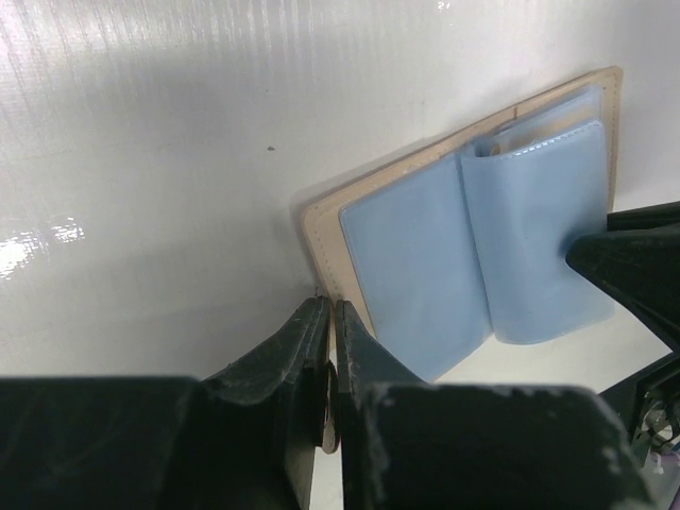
Q: What's the distance to the surface at x=649, y=38 from the camera position? I need it in centimeters.
A: 18.7
Q: Distance, the surface at x=577, y=220 to the surface at x=609, y=327? I need it in centimeters.
A: 14.8
Q: Answer this for the image: the surface at x=136, y=104 closer to the camera than the surface at x=577, y=220?
A: yes
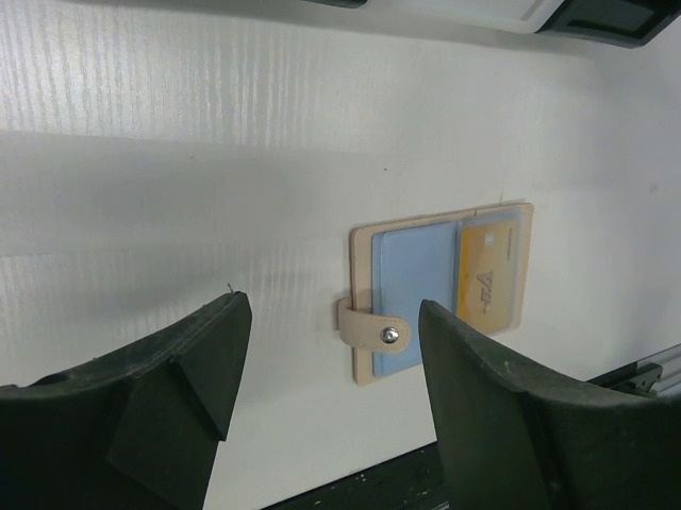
Q: What's the distance to the surface at x=425, y=163 from the camera position? I need it in centimeters.
A: 25.9
Q: Distance, the surface at x=425, y=163 to the surface at x=295, y=62? I need it in centimeters.
A: 10.0
Q: Answer this for the image: the surface at x=643, y=285 closer to the camera than the surface at x=155, y=234?
A: no
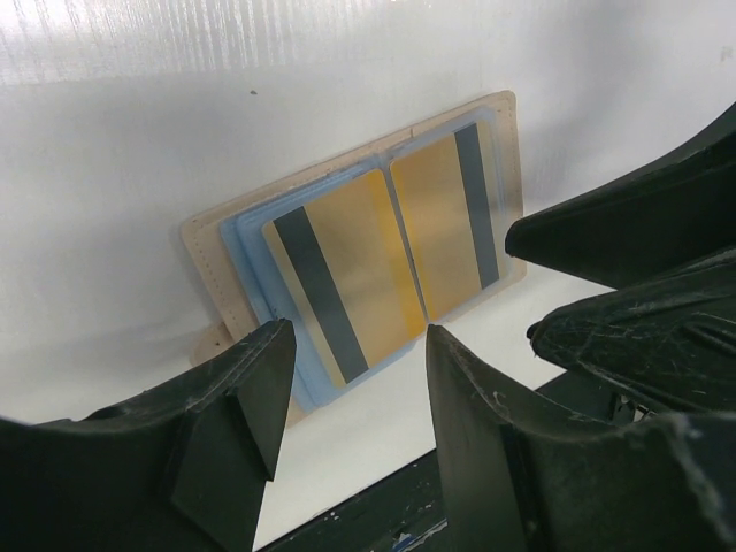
Q: What's the distance to the surface at x=73, y=336 from the camera position? I need it in centimeters.
A: 14.6
Q: Distance, the surface at x=702, y=322 to the surface at x=633, y=250? I need it in centimeters.
A: 7.3
Q: Answer this for the image: the surface at x=270, y=519 closer to the camera than the surface at x=633, y=250?
A: no
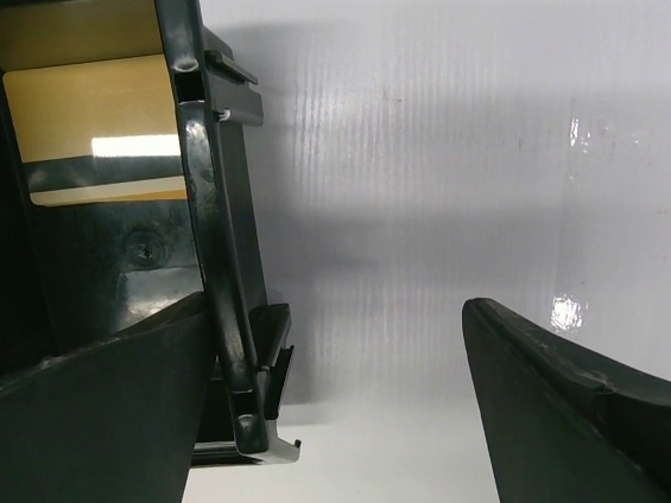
Q: What's the distance to the surface at x=573, y=491 from the camera position? I need it in centimeters.
A: 7.7
Q: Distance, the surface at x=571, y=381 to the surface at x=573, y=491? I need it in centimeters.
A: 1.9
Q: Answer this for the image: the surface at x=539, y=209 closer to the camera than the surface at x=517, y=339?
A: no
